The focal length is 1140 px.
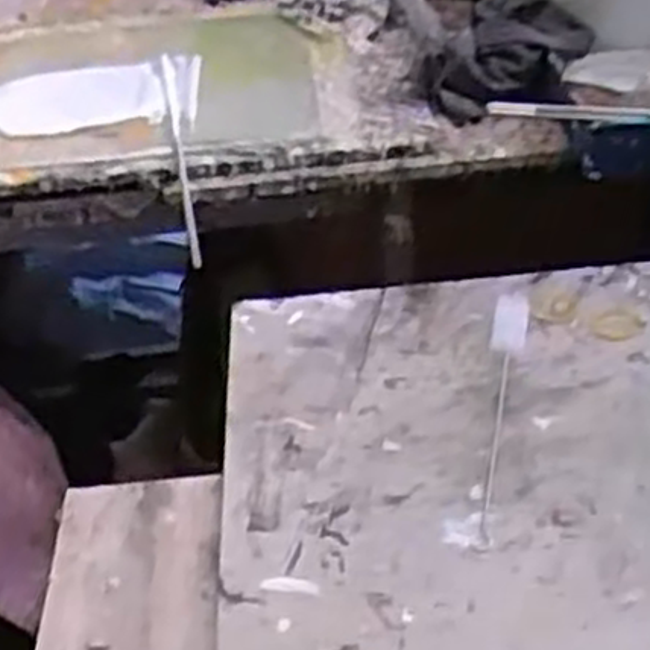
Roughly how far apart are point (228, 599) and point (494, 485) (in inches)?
5.55

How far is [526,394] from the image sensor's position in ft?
2.058

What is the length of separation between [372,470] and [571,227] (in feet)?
2.425

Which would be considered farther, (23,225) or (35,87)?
(35,87)

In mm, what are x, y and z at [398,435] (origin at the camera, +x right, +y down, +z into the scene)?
(39, 58, 608)

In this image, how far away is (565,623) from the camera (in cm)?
49.8

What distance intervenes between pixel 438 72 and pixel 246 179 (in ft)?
0.687

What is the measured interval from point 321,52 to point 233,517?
65.0cm

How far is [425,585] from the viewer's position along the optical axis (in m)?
0.520

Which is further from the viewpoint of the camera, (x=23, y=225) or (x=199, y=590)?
(x=23, y=225)

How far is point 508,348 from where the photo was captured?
0.656 meters

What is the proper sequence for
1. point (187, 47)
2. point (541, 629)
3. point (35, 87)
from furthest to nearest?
point (187, 47) > point (35, 87) > point (541, 629)

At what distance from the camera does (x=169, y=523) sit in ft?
1.900

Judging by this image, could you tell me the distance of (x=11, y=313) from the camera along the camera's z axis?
1.868 meters

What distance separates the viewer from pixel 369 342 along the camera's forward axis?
677 millimetres

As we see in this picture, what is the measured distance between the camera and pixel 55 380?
1.772 meters

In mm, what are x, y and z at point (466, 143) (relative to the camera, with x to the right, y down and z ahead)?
(118, -150, 938)

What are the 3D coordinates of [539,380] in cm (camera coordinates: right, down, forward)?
(11.9, 3.1, 63.6)

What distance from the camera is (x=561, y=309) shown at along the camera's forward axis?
0.689 metres

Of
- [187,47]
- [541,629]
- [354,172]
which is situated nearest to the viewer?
[541,629]

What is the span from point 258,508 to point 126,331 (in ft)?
4.477

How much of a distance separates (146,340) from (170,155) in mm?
1002

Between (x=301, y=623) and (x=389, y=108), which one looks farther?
(x=389, y=108)
